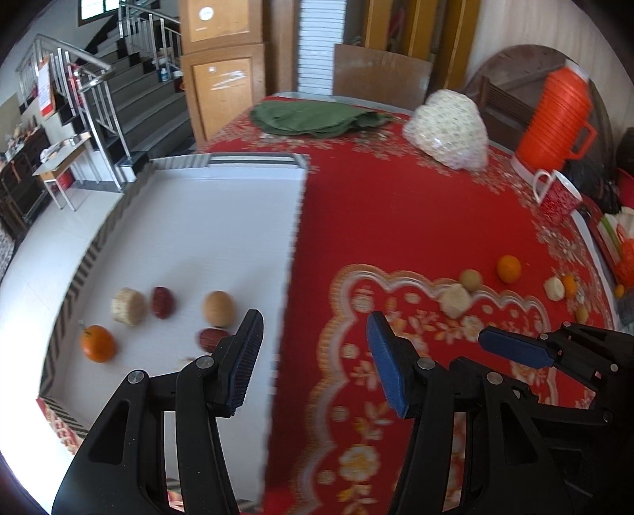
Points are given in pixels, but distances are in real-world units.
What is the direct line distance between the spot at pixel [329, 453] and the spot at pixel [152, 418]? 13.0 cm
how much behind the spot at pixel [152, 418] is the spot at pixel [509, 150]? 42.4 cm
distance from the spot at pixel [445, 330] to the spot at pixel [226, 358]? 18.6 cm
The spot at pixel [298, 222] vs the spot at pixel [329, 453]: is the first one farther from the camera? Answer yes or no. Yes
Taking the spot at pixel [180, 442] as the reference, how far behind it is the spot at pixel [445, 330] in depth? 14.7 cm
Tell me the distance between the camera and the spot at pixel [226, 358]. 8.1 cm
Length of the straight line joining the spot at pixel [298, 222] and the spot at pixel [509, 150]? 67.3 cm
